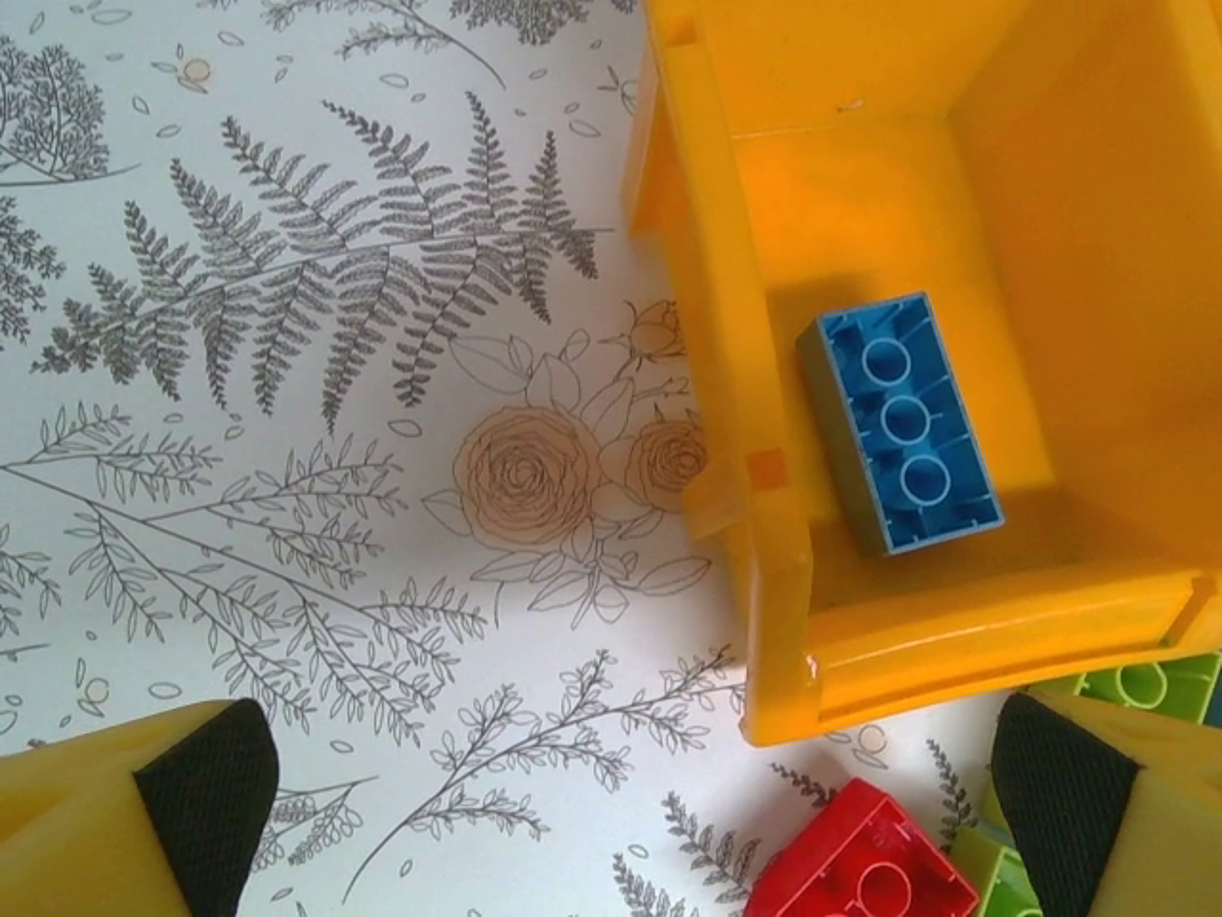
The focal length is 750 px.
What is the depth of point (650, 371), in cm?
21.4
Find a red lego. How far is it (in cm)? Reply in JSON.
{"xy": [863, 860], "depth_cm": 17.3}
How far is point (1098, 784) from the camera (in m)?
0.07
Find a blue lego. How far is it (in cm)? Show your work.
Position in the image: (909, 472)
Opposite edges: (856, 308), (935, 544)
Span in pixels = √((935 - 856)² + (544 - 308)²) = 249 px
True span ≈ 6.5 cm
Depth = focal length × true span / span in pixels = 750 × 6.5 / 249 = 19.6 cm
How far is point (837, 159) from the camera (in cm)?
22.8
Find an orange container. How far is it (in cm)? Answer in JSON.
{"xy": [1003, 157], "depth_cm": 21.9}
